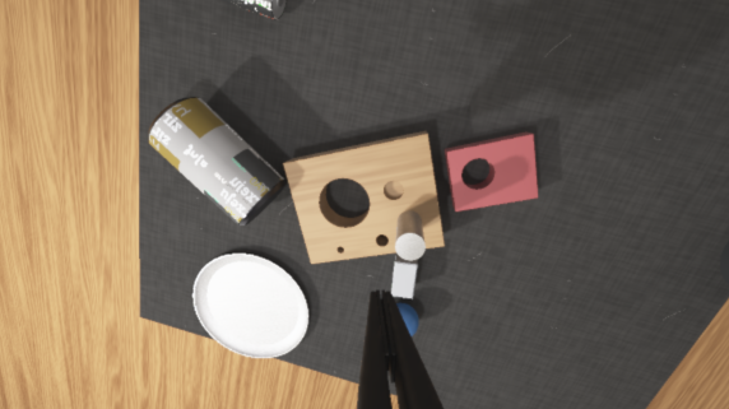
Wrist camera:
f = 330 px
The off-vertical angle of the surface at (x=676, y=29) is 90°.
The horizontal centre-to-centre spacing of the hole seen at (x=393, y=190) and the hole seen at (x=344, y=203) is 5 cm.
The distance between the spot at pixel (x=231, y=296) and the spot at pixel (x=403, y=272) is 23 cm.
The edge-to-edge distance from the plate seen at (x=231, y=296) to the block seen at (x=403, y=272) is 11 cm.
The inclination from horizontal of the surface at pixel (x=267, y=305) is 0°.
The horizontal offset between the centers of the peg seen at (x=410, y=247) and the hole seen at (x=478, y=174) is 8 cm.
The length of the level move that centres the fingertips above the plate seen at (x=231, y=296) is 24 cm.
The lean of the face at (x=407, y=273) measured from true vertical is 90°.
